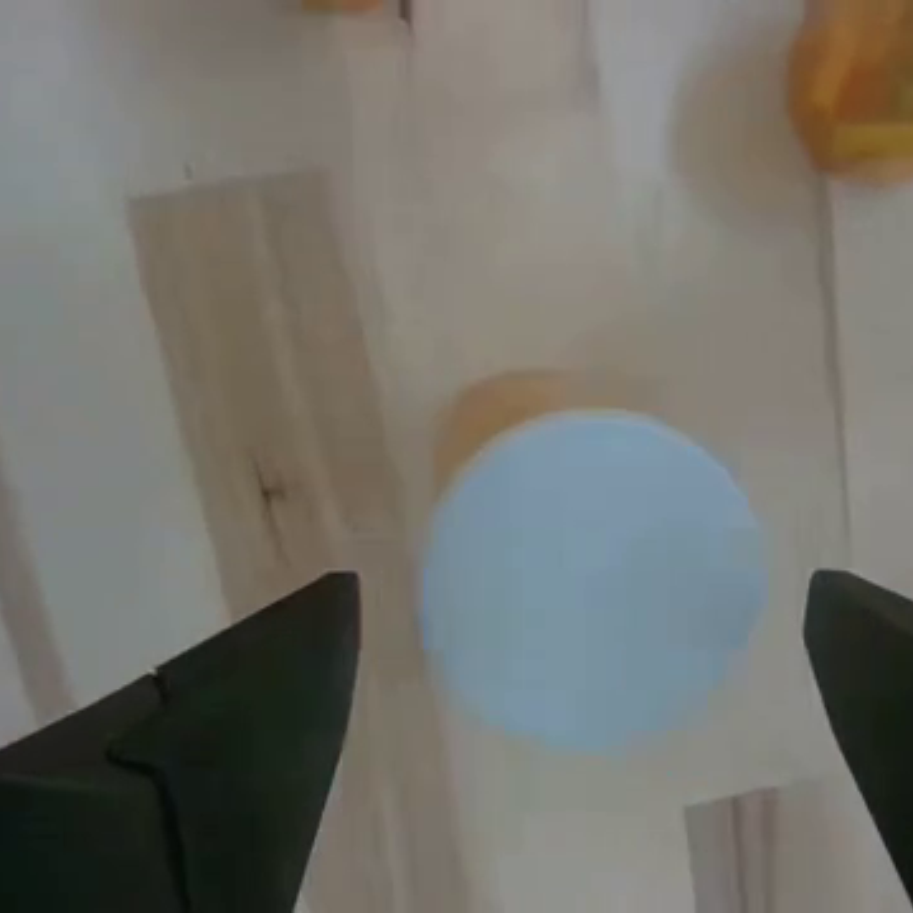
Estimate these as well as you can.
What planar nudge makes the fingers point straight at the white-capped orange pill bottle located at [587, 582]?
left 0.1 centimeters, then up 0.5 centimeters
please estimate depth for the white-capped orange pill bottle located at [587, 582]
10.3 centimeters
